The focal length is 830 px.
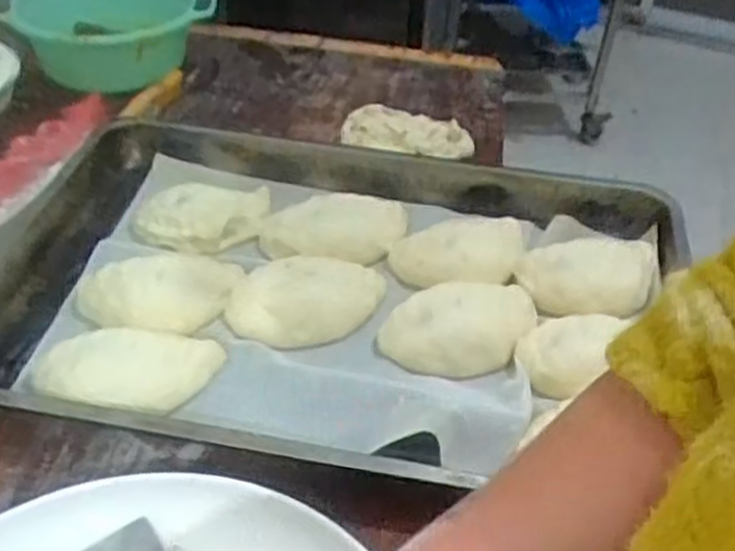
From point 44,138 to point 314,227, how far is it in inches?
11.40

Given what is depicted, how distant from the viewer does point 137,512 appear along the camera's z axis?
0.529 meters

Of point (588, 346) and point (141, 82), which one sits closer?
point (588, 346)

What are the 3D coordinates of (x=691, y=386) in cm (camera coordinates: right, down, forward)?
(11.7, 4.0, 29.9)

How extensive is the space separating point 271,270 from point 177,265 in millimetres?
80

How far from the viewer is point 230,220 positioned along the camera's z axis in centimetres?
75.5

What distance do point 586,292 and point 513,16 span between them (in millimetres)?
1532

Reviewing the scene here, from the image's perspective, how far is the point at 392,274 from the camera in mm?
737

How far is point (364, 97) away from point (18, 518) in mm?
625

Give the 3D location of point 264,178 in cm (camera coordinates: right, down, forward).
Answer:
(-10.3, -9.7, 82.8)

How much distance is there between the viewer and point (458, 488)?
1.796ft

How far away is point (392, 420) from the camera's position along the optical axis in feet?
1.874

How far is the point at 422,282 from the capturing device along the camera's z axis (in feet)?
2.431

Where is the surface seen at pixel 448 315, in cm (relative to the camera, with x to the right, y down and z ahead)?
(6.5, 3.2, 66.7)

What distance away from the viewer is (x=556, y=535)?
306mm

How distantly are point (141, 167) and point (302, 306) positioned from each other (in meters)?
0.264

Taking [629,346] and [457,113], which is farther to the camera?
[457,113]

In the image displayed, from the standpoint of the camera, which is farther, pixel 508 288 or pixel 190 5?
pixel 190 5

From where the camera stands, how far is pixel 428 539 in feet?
1.037

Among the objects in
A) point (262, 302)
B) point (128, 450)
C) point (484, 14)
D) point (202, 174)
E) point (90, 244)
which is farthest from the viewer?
point (484, 14)

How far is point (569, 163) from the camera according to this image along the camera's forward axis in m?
2.335

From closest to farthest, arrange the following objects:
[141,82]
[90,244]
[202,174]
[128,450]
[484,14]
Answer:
[128,450] < [90,244] < [202,174] < [141,82] < [484,14]

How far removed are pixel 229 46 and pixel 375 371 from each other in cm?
53.7
